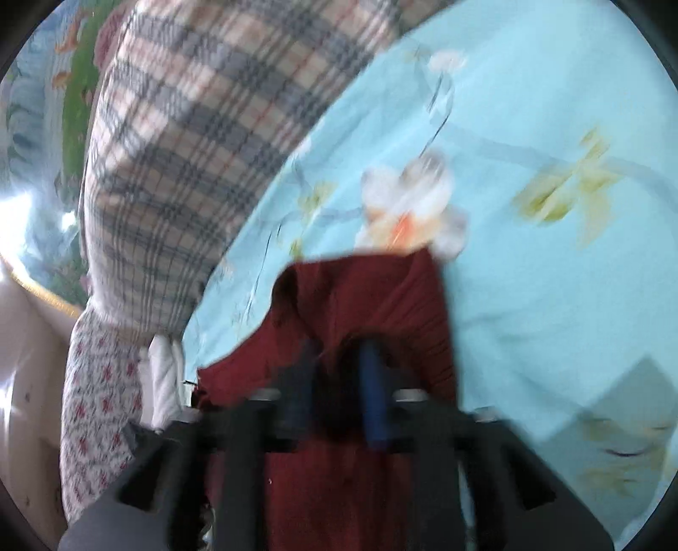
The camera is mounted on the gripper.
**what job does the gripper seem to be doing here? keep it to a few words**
handling or folding a dark red cloth

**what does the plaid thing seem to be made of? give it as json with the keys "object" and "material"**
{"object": "plaid thing", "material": "fabric"}

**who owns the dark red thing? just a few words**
can't tell from the photo

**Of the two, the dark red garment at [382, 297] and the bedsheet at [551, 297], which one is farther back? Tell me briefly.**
Farther: the dark red garment

